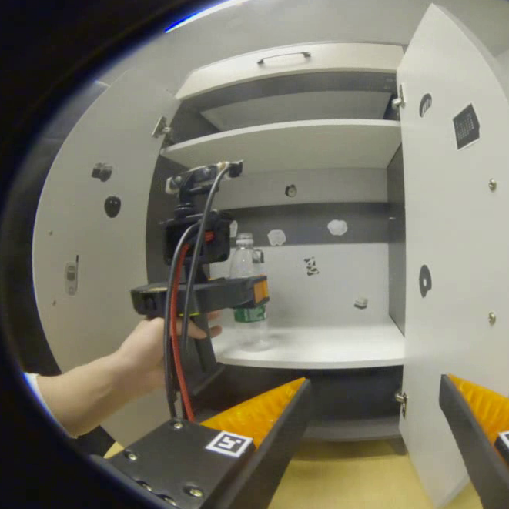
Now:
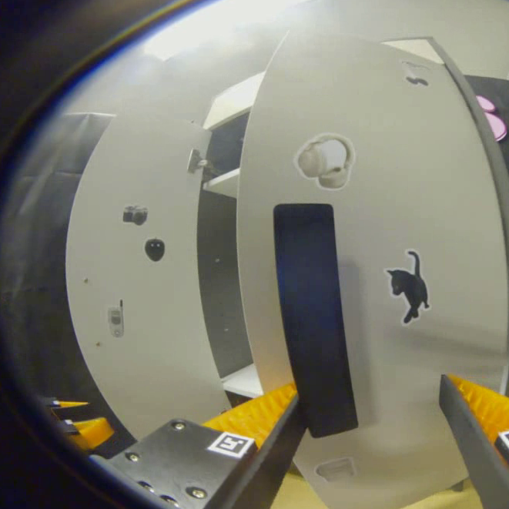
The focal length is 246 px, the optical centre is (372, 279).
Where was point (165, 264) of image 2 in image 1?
[118, 222]
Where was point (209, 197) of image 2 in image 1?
[163, 162]
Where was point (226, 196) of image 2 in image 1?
[175, 163]
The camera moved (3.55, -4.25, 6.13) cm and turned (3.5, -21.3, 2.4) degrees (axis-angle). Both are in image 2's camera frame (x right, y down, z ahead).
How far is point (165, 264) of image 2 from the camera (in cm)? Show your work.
In image 1: (118, 222)
Lens distortion: too large to triangulate
Depth by eye ≈ 29.2 cm
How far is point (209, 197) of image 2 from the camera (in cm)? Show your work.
In image 1: (163, 162)
Lens distortion: too large to triangulate
Depth by eye ≈ 39.8 cm
